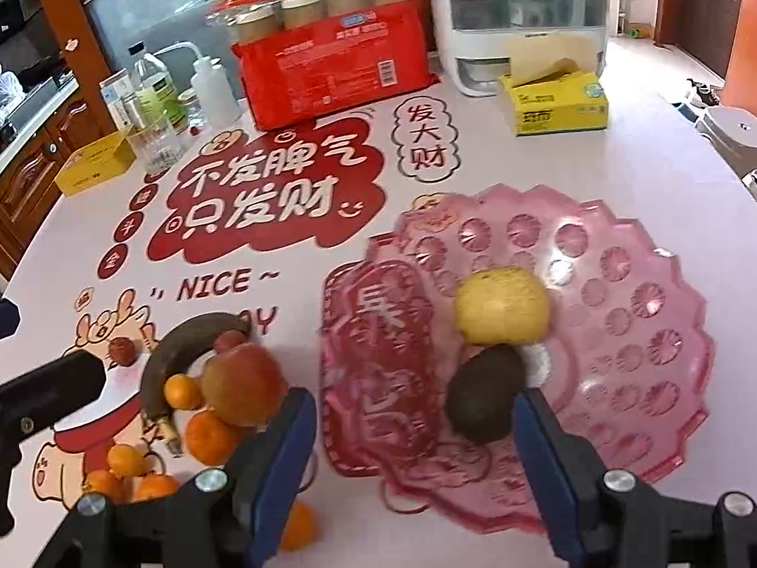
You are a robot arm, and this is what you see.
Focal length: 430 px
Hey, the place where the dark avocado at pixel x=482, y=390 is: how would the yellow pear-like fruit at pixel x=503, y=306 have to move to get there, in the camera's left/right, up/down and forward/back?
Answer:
Left: 1.8 cm, then down: 5.3 cm, then back: 3.0 cm
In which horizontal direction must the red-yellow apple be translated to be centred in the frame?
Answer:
Right
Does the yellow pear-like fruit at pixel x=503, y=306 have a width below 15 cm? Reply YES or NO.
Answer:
YES
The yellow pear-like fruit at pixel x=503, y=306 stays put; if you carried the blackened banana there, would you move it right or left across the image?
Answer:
Right
